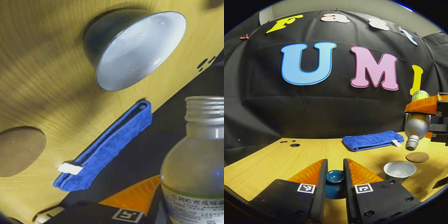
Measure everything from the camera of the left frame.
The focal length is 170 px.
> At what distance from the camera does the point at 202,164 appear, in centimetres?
8.1 centimetres
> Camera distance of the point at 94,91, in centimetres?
23.0 centimetres
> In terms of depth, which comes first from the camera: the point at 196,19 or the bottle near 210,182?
the bottle near 210,182
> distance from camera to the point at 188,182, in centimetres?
8.2 centimetres
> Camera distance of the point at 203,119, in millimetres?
88 millimetres
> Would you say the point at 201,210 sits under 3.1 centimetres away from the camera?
no
